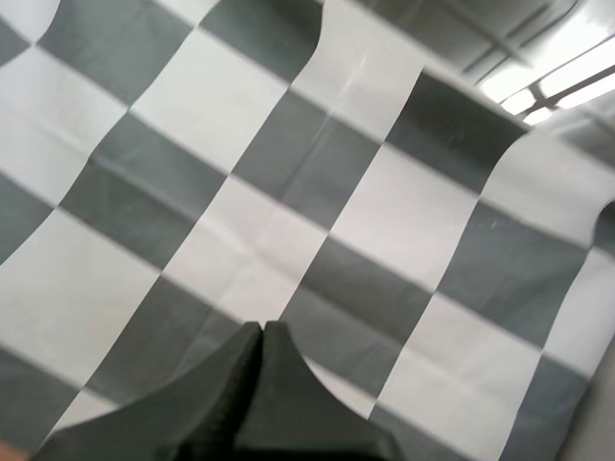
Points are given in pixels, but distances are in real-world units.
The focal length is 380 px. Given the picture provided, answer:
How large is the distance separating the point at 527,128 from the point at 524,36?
0.197m

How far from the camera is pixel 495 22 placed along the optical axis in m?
0.651

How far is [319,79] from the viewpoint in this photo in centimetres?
55.2

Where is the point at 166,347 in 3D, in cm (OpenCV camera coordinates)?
(-17.1, 14.2, 45.8)

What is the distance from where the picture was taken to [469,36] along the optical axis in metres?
0.641

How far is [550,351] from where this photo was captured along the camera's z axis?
49.6 cm

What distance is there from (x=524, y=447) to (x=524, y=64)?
583 mm

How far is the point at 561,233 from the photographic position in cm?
53.2

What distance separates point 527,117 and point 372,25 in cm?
28.2

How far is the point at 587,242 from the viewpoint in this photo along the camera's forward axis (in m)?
0.532

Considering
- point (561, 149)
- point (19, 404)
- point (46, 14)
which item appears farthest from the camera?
point (561, 149)

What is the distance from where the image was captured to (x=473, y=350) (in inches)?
19.18

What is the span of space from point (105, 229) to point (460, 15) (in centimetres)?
65.6

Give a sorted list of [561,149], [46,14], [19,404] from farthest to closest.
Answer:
[561,149] → [46,14] → [19,404]

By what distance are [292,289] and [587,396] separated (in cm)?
41.2

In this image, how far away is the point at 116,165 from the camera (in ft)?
1.598

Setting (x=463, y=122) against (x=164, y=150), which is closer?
(x=164, y=150)

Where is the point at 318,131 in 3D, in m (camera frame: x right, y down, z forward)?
(0.015, -0.138, 0.535)

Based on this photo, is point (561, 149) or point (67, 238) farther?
point (561, 149)

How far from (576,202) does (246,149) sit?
477 millimetres

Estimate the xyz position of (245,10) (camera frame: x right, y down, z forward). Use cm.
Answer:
(-9.1, -32.3, 55.6)

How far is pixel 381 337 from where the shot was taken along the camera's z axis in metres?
0.484

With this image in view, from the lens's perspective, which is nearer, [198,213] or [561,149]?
[198,213]
